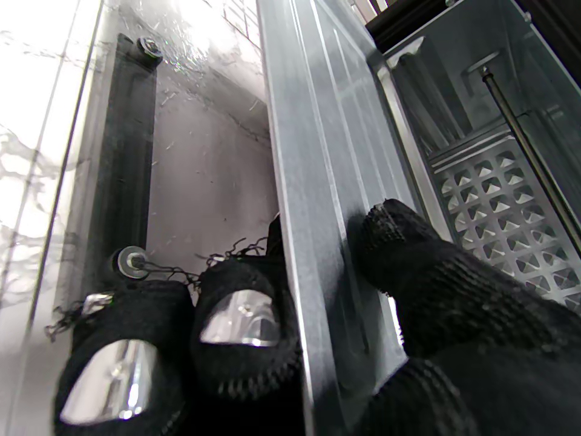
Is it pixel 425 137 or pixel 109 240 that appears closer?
pixel 109 240

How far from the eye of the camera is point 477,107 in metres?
0.294

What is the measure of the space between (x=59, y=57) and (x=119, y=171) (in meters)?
0.071

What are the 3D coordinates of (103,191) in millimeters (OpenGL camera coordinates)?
(-64, 9, -117)

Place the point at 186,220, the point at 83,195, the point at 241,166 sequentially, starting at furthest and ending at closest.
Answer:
1. the point at 241,166
2. the point at 186,220
3. the point at 83,195

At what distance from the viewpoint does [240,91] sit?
255mm

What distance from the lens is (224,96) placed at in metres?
0.235

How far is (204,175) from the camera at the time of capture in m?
0.189

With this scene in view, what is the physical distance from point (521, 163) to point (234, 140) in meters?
0.268

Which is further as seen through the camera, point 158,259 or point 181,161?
point 181,161

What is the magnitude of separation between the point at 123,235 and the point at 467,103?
0.298 metres

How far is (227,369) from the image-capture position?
57 millimetres

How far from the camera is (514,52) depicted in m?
0.236

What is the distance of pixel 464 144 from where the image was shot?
0.337 m

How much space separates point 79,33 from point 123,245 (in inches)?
4.71

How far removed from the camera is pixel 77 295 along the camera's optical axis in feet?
0.387

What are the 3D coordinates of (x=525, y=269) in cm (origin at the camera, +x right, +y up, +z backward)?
(21.0, -4.6, -28.3)

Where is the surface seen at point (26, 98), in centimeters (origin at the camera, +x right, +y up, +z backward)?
(-10.1, 4.6, -13.2)

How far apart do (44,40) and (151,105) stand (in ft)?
0.176

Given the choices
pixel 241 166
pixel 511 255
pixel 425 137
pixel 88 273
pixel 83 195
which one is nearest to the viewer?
pixel 88 273

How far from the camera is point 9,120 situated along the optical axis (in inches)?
4.89

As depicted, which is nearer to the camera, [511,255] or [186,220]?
[186,220]

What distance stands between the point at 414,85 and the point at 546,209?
0.526 ft
